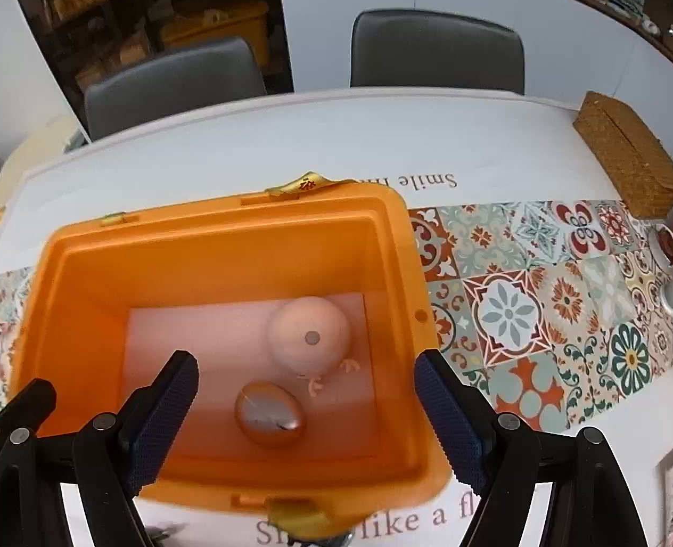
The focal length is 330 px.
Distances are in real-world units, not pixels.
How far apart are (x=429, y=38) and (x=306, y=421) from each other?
25.55 inches

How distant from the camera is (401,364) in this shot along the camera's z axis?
0.173m

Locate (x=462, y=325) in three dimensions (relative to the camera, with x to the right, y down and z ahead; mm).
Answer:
(131, 53, 319)

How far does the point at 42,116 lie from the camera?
1.000 meters

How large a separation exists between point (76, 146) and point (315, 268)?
143.8cm

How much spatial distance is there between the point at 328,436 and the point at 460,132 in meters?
0.470

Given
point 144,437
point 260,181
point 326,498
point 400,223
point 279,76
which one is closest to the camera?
point 144,437

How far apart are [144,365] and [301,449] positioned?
18.0cm

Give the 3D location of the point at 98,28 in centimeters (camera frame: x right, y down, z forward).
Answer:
(-83.7, -89.7, 69.4)

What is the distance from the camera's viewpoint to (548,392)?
279 mm

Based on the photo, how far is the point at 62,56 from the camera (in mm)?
664

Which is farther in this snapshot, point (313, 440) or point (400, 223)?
point (313, 440)

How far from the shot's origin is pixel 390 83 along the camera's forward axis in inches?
21.52

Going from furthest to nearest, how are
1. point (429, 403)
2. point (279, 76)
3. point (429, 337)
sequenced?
point (279, 76)
point (429, 337)
point (429, 403)

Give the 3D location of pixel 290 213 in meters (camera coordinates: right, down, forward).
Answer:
(-0.031, -0.040, 0.216)

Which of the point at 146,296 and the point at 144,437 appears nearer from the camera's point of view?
the point at 144,437

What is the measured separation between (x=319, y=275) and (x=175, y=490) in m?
0.203

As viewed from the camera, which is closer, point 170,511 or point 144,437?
point 144,437

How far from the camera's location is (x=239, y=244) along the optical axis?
23.4cm

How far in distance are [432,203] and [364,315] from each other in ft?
0.588

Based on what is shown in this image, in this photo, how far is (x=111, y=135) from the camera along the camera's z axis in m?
0.513

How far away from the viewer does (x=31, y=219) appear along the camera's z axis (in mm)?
413

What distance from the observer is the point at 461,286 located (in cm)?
34.1
